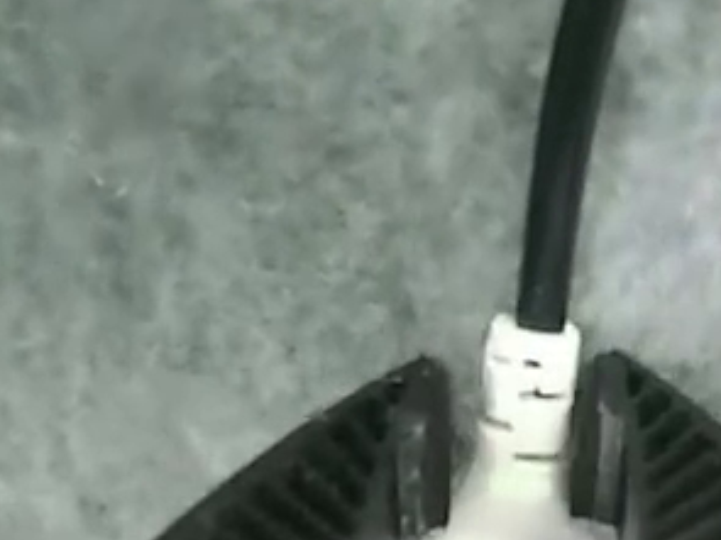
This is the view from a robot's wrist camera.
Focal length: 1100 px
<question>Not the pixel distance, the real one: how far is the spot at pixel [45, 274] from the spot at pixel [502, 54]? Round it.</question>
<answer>5 cm.</answer>
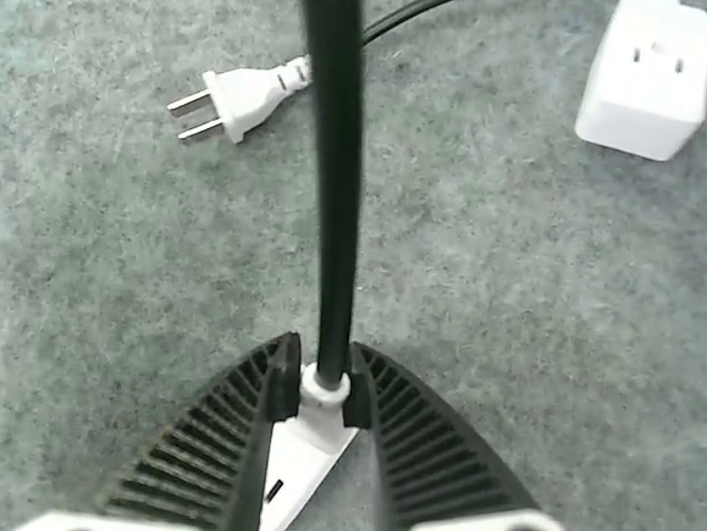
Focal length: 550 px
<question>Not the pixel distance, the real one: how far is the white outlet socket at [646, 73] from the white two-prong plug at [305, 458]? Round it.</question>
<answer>15 cm.</answer>
